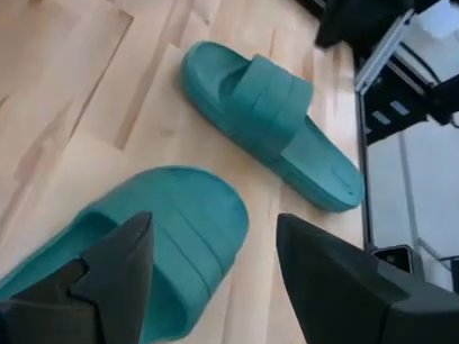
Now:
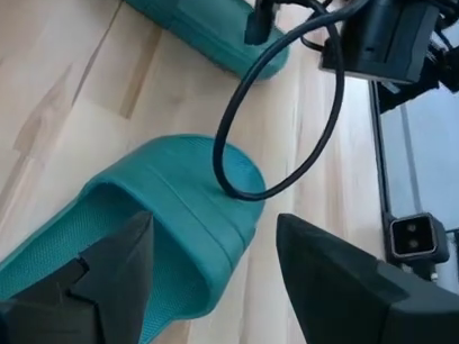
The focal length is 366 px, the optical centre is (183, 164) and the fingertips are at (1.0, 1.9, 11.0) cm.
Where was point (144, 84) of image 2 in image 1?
[138, 118]
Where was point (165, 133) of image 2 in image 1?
[156, 164]
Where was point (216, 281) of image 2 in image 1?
[193, 306]
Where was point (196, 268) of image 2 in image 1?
[174, 293]
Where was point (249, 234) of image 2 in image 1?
[228, 262]
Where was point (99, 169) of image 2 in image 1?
[92, 198]
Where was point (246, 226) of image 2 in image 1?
[225, 254]
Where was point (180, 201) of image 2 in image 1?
[164, 231]
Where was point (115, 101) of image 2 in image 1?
[110, 133]
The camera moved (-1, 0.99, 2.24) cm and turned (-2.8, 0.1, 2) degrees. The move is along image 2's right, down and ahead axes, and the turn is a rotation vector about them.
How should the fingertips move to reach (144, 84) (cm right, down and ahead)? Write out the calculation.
Match in image 1: (138, 118)
Lens distortion: small
Corrected for the turn = (138, 118) rotated by (2.8, -0.1, -2) degrees = (135, 101)
Parallax in y = 101 - 84 = 17 px
Pixels from centre = 101 - 164 = -63 px
Depth = (focal length × move down - pixels from centre × move ahead) / parallax = (366 × 0.99 - (-63) × 2.24) / 17 = (362.34 - (-141.12)) / 17 = 503.46 / 17 = 29.6 cm
Right of the camera = (x - centre x) × depth / focal length = (144 - 183) × 29.6 / 366 = -3.2 cm
Down from the camera = (y - centre y) × depth / focal length = (84 - 164) × 29.6 / 366 = -6.5 cm
Offset = (right, down, depth) - fingertips = (-3.2, -6.5, 29.6) - (1.0, 1.9, 11.0) = (-4.2, -8.4, 18.6) cm
Between the fingers? no
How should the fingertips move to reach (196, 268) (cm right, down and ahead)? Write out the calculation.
Match in image 1: (174, 293)
Lens distortion: small
Corrected for the turn = (174, 293) rotated by (2.8, -0.1, -2) degrees = (178, 273)
Parallax in x = 178 - 196 = -18 px
Pixels from centre = 178 - 183 = -5 px
Depth = (focal length × move right - pixels from centre × move ahead) / parallax = (366 × (-1) - (-5) × 2.24) / (-18) = (-366 - (-11.2)) / (-18) = -354.8 / (-18) = 19.7 cm
Right of the camera = (x - centre x) × depth / focal length = (196 - 183) × 19.7 / 366 = 0.7 cm
Down from the camera = (y - centre y) × depth / focal length = (268 - 164) × 19.7 / 366 = 5.6 cm
Offset = (right, down, depth) - fingertips = (0.7, 5.6, 19.7) - (1.0, 1.9, 11.0) = (-0.3, 3.7, 8.7) cm
Between the fingers? no
